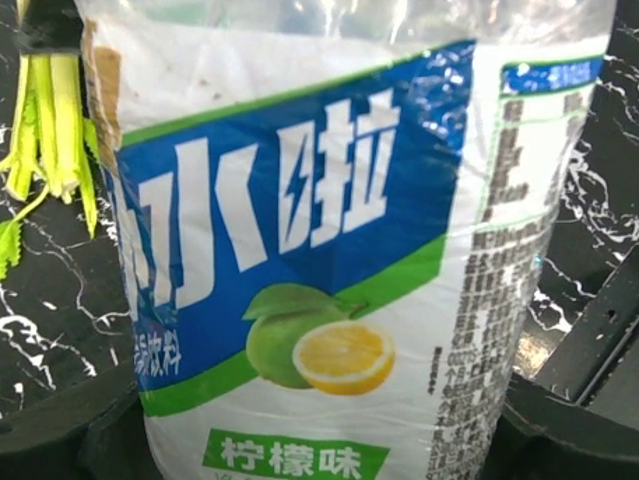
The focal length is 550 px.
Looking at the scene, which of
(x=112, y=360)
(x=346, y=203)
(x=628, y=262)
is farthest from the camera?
(x=628, y=262)

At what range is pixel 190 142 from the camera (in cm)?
6.2

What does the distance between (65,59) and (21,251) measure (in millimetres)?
154

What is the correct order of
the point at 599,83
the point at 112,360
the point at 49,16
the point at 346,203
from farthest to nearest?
the point at 599,83, the point at 112,360, the point at 49,16, the point at 346,203

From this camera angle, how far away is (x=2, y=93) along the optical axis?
0.454 metres

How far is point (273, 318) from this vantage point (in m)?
0.067

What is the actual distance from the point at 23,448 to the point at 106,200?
0.392 meters

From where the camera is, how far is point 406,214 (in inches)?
2.38

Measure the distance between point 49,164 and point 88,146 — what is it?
32 mm

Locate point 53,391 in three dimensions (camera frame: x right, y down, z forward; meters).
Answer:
(-0.183, 0.104, 0.369)

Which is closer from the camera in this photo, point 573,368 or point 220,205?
point 220,205

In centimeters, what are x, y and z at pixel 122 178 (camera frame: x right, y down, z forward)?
(-2.4, -0.7, 6.6)

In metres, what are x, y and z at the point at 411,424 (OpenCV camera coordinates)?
(0.012, 0.025, 0.072)

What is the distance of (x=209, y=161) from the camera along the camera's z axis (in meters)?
0.062

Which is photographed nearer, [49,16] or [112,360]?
[49,16]

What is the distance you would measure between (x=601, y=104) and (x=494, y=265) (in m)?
0.533

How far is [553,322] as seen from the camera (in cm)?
42.8

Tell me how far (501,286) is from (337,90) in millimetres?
30

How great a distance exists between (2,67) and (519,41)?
51.5 centimetres

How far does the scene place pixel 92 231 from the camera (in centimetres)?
41.6

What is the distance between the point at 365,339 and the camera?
67mm

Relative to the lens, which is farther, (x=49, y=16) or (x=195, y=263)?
(x=49, y=16)

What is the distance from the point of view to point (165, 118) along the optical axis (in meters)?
0.062
